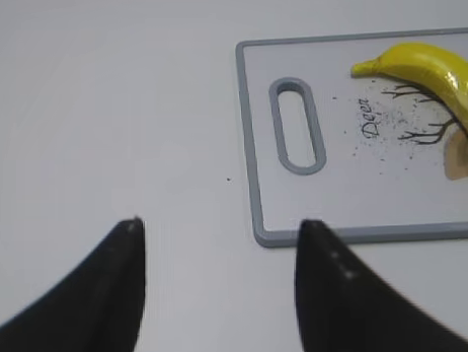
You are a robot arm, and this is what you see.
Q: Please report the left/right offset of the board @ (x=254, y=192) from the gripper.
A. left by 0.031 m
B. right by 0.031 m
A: B.
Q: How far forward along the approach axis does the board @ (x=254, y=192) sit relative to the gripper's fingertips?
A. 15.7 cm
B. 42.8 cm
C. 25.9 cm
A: C.
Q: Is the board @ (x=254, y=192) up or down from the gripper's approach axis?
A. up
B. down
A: B.
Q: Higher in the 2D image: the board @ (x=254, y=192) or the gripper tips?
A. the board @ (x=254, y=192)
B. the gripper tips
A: A.
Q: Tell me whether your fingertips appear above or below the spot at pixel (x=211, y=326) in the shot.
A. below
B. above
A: B.
